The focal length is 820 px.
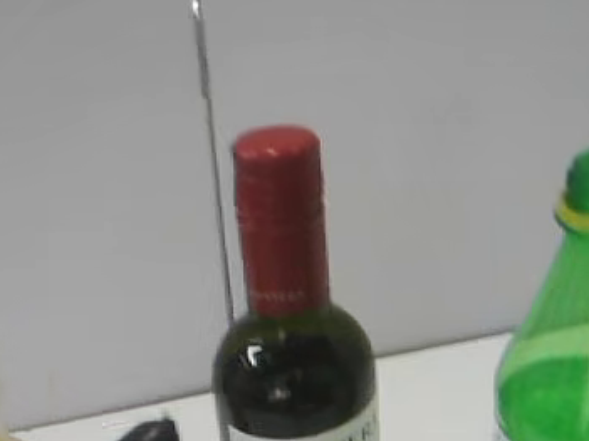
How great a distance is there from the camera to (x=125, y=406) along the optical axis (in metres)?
0.536

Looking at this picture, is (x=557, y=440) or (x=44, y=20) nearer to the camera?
(x=557, y=440)

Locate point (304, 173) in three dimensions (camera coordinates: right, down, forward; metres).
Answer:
(0.003, -0.014, 0.255)

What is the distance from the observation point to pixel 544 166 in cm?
53.8

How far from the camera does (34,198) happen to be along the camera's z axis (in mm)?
470

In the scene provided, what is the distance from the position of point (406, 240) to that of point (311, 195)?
0.285m

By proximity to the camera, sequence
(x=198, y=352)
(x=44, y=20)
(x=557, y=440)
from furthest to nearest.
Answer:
(x=198, y=352) → (x=44, y=20) → (x=557, y=440)

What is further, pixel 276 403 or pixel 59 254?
pixel 59 254

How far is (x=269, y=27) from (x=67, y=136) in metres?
0.123

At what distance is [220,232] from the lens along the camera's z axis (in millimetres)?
502

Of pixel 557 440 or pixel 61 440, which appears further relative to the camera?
pixel 61 440

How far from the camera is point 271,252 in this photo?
0.264m

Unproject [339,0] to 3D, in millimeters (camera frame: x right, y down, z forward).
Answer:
(26, -122, 465)

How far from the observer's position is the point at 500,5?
0.486 m

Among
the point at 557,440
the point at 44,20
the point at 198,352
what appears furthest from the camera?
the point at 198,352

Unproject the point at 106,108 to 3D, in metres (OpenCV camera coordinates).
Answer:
(-0.100, -0.060, 0.459)

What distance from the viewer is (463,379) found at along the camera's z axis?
508mm

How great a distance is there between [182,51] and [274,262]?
0.730 ft

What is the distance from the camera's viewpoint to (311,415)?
272 mm

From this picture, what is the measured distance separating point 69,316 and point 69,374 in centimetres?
4.1

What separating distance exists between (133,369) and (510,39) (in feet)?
1.020

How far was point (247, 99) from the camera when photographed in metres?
0.475

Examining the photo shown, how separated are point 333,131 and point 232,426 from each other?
0.825 ft
